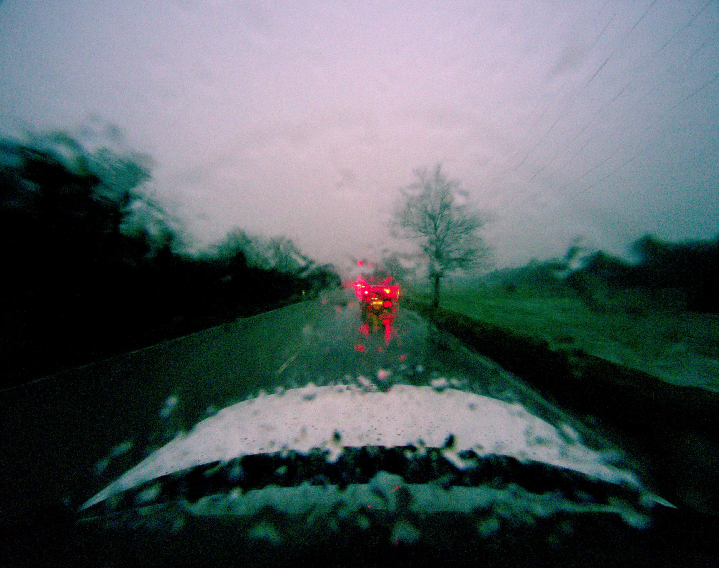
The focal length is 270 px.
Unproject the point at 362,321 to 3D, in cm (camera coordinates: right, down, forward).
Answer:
(-11, 199, 1381)

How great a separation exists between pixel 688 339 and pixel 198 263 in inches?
1460

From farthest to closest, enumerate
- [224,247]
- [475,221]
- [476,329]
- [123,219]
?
[475,221]
[224,247]
[123,219]
[476,329]

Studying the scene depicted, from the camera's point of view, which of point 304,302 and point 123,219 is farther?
point 304,302

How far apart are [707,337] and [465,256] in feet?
65.7

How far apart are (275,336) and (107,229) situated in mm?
9388

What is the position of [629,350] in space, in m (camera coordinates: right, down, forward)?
(17.61, 4.44, 17.87)

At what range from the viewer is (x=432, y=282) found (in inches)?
1056

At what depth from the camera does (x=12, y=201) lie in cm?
855

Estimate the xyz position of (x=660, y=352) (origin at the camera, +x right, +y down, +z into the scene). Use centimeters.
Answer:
(1909, 444, 1736)

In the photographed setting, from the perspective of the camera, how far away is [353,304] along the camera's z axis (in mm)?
14157

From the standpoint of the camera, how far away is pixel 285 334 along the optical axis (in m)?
8.21

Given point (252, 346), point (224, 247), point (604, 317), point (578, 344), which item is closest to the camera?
point (252, 346)

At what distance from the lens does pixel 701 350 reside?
17.8 m

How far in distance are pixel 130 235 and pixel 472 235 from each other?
22965 mm

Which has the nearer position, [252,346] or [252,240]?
[252,346]

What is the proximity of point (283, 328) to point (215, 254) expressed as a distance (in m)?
16.2

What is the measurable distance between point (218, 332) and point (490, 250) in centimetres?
2279

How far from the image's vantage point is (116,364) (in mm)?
5405

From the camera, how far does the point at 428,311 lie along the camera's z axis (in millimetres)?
13459

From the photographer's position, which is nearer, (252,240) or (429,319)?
(429,319)

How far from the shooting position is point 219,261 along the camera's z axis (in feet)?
70.9

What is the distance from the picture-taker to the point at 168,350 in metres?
6.36
